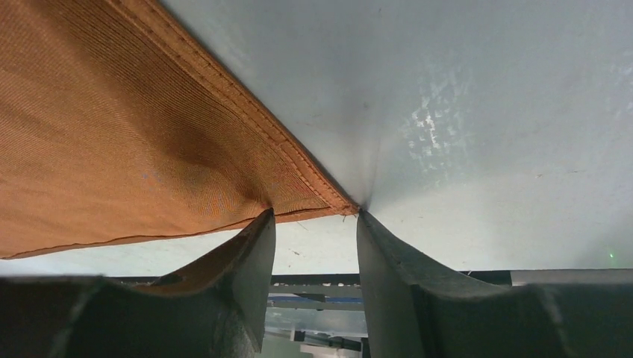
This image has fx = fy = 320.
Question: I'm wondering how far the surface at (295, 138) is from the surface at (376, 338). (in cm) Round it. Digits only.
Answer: 7

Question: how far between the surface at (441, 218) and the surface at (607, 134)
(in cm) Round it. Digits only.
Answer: 7

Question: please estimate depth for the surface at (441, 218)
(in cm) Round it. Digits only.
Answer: 15

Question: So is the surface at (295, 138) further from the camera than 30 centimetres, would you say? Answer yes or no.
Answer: no

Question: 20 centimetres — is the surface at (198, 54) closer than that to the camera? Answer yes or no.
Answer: yes

